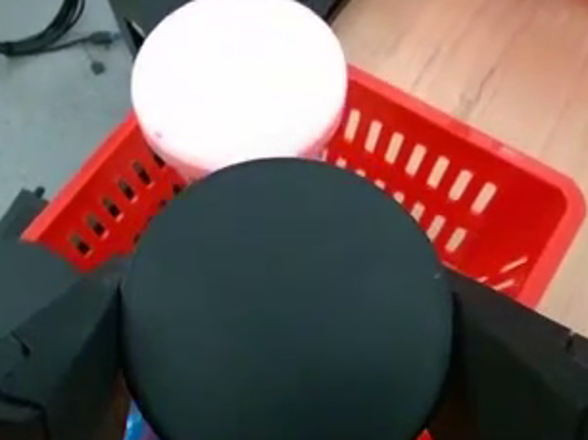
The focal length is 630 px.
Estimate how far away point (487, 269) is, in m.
0.18
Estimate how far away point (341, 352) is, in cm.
8.0
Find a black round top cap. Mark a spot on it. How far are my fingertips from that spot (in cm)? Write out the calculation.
Where the fingertips would meet: at (266, 277), depth ~ 11.0 cm
Black round top cap: at (287, 294), depth ~ 8.4 cm
Forward = object depth - fingertip depth = 8.4 - 11.0 = -2.6 cm
Right of the fingertips ~ 0.0 cm
Down from the fingertips ~ -0.2 cm
Straight-line distance = sqrt(forward**2 + right**2 + down**2) = sqrt((-2.6)**2 + 0.0**2 + (-0.2)**2) = 2.6 cm
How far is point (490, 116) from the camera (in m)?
0.22
